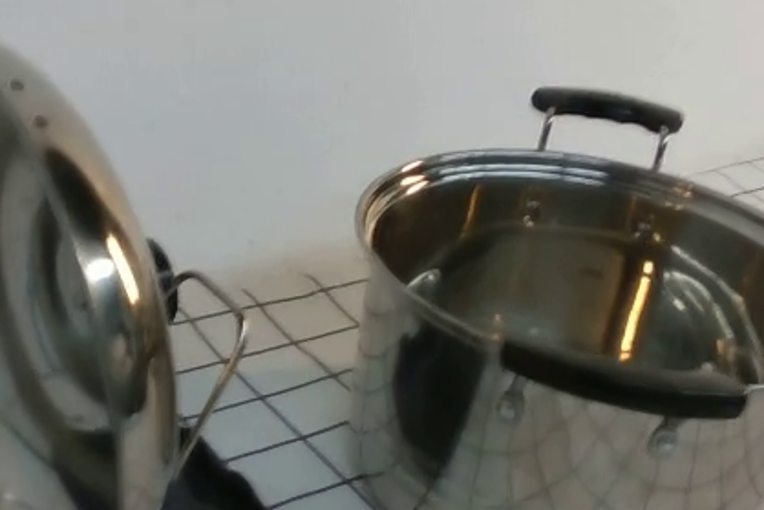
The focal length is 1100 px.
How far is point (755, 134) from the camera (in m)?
1.018
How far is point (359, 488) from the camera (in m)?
0.597
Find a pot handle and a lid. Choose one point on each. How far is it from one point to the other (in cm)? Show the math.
Pot handle: at (644, 390), depth ≈ 43.0 cm
Lid: at (6, 256), depth ≈ 43.4 cm
Difference across the image ≈ 25.4 cm
Depth difference = 43.4 - 43.0 = 0.4 cm
Total distance = sqrt(difference across the image^2 + depth difference^2) = sqrt(25.4^2 + 0.4^2) = 25.4 cm
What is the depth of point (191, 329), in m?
0.723
